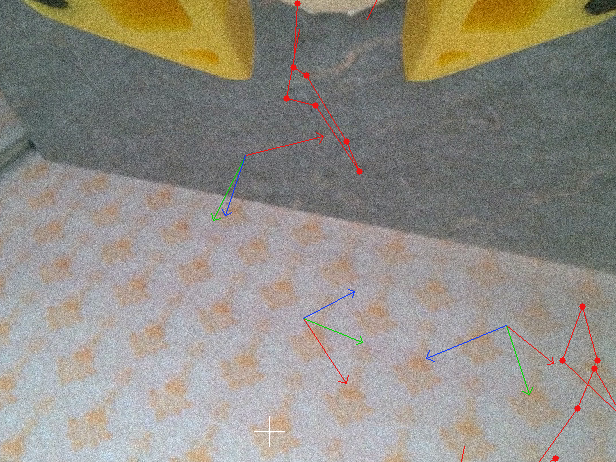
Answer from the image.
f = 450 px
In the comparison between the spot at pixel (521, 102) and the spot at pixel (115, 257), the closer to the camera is the spot at pixel (521, 102).
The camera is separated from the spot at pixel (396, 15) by 0.48 metres.
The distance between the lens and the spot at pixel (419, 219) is 0.68 metres.
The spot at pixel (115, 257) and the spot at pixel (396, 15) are 0.55 metres apart.
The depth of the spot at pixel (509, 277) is 0.65 metres.
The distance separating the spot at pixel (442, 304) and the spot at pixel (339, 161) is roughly 0.25 metres.
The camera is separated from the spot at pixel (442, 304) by 0.63 metres.
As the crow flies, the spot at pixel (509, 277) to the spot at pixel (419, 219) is 0.16 metres.
